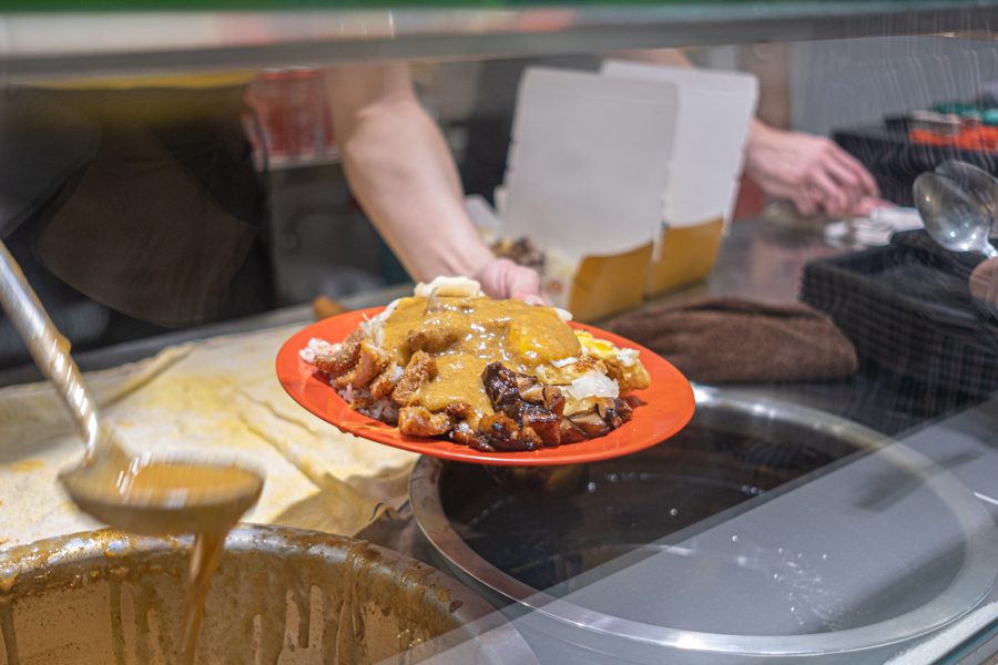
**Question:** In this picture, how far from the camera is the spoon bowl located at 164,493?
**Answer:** Roughly 70.7 cm.

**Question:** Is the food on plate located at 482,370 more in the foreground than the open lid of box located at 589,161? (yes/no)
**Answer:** Yes.

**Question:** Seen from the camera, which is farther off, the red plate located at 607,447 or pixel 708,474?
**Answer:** Pixel 708,474.

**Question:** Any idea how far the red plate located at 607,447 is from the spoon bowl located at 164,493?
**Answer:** Roughly 24.0 cm.

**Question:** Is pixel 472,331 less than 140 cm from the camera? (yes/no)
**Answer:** Yes.

